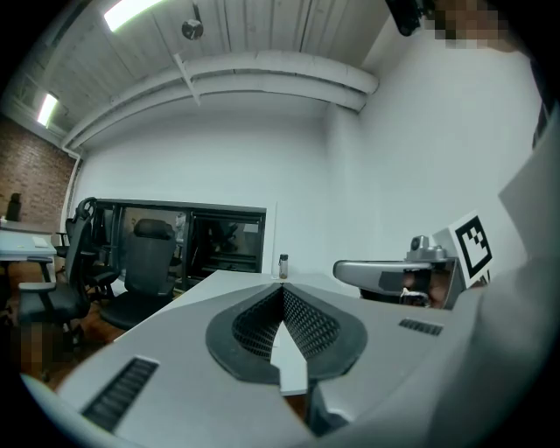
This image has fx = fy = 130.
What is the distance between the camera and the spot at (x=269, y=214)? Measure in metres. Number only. 1.22
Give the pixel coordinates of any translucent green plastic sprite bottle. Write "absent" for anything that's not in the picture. absent
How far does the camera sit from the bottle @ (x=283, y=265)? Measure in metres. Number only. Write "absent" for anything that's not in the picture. 1.05
